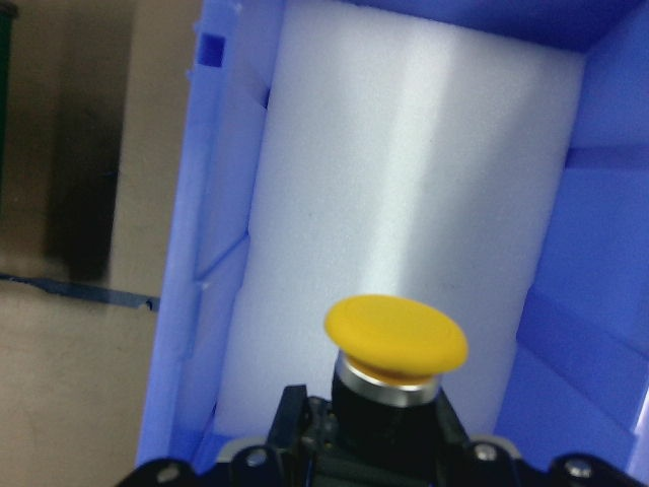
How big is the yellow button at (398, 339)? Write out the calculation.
Actual size ~ 3.8 cm
Edge pixels: (332, 339), (465, 339)
Apparent size = 465 - 332 = 133 px
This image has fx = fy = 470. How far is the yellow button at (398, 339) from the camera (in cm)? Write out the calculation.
Distance from the camera = focal length * actual size / apparent size = 470 * 3.8 / 133 = 13.4 cm
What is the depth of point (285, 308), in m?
0.281
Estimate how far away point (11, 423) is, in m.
0.328
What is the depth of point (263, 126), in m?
0.257
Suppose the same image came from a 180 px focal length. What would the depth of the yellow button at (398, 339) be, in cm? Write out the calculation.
Distance from the camera = focal length * actual size / apparent size = 180 * 3.8 / 133 = 5.1 cm
